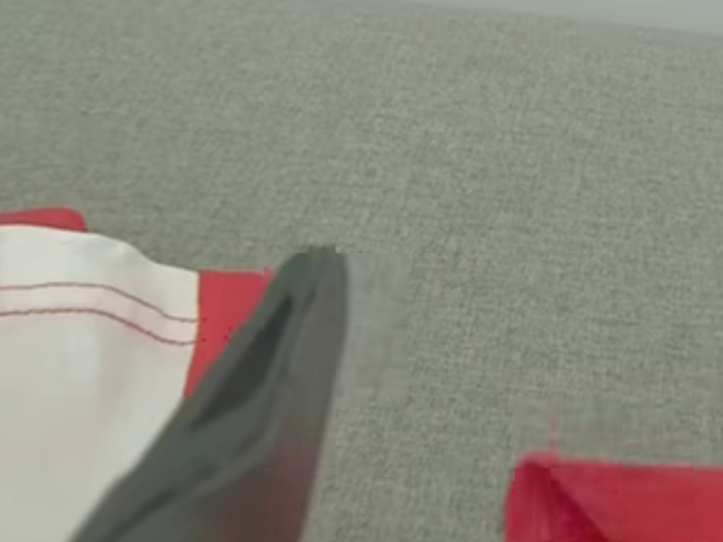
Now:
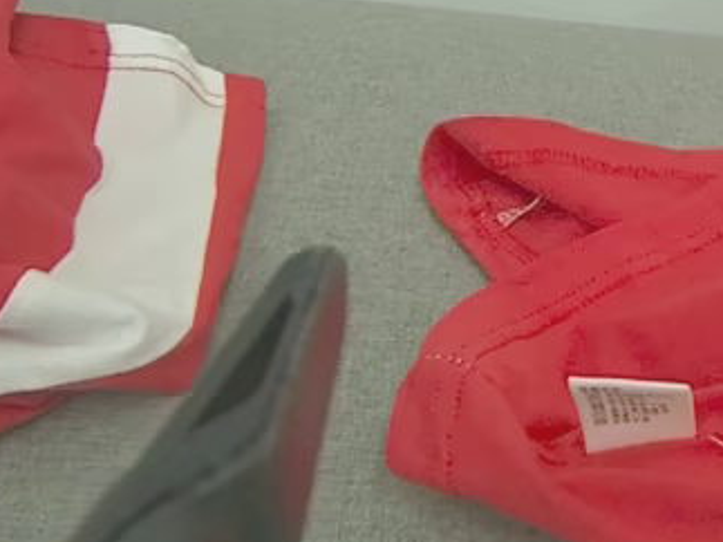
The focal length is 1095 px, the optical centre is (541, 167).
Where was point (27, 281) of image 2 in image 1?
out of view
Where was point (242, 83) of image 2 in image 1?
[237, 298]
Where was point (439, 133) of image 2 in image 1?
[551, 476]
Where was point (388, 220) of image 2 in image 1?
out of view
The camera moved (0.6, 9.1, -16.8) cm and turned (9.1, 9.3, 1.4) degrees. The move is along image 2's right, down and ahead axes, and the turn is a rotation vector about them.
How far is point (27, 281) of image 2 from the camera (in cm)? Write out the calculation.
In image 1: out of view, so can't triangulate
Depth ≈ 23.6 cm
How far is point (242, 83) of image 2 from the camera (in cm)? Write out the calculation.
In image 1: (237, 298)
Lens distortion: small
Corrected for the turn = (237, 298) rotated by (-9.1, -9.3, -1.4) degrees = (26, 505)
Parallax in y = 505 - 83 = 422 px
Pixels from centre = 505 - 167 = 338 px
Depth = (focal length × move down - pixels from centre × move ahead) / parallax = (1095 × 9.1 - 338 × (-16.8)) / 422 = (9964.5 - (-5678.4)) / 422 = 15642.9 / 422 = 37.1 cm
